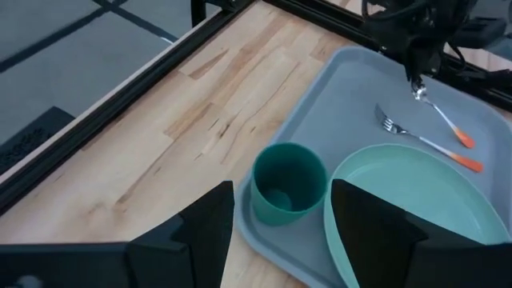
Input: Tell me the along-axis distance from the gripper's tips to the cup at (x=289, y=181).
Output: 20.3 centimeters
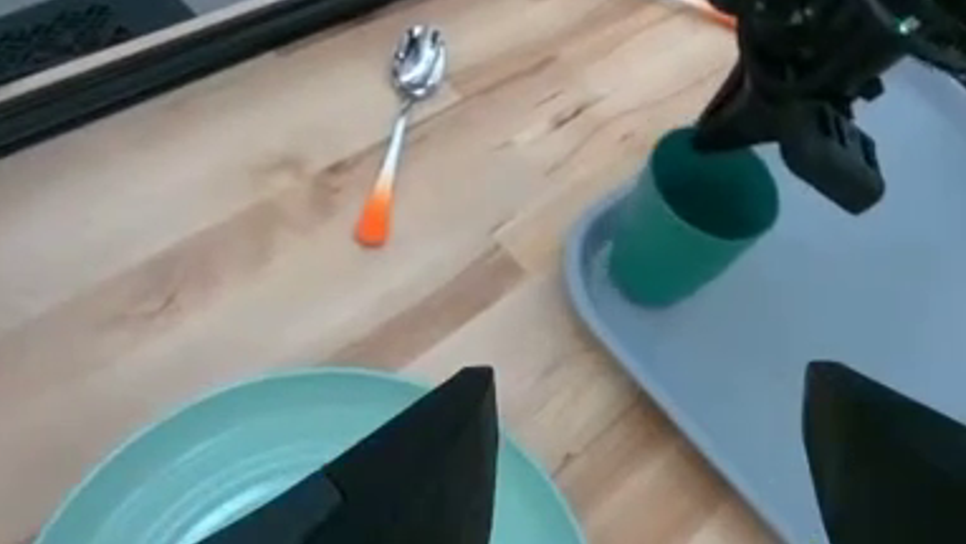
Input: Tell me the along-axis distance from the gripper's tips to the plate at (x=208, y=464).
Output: 22.7 centimeters
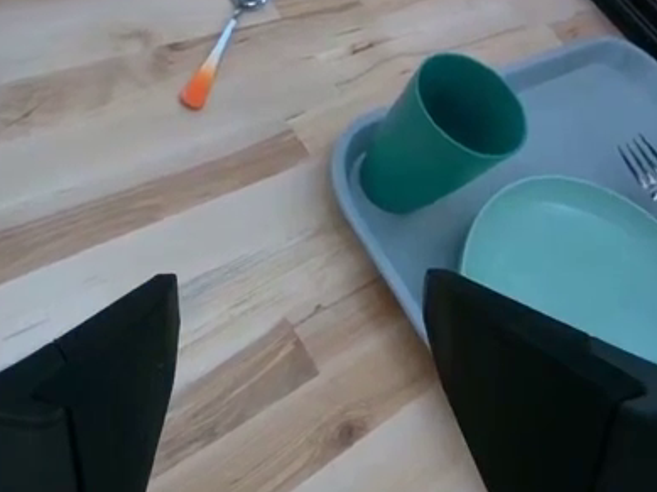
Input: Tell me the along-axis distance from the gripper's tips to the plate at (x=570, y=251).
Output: 29.7 centimeters
